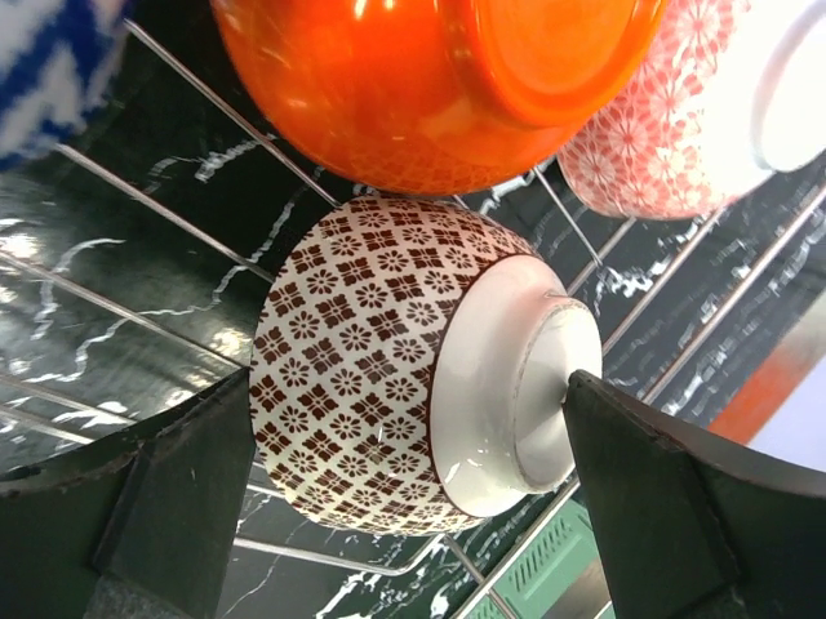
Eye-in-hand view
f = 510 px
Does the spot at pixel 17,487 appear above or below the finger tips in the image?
Below
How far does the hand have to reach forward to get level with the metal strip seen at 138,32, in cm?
Roughly 6.2 cm
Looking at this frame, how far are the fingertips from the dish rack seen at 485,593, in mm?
Roughly 297 mm
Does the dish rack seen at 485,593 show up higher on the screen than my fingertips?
Nope
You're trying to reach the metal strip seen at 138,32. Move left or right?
Left
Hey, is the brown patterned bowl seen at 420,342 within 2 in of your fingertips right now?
Yep
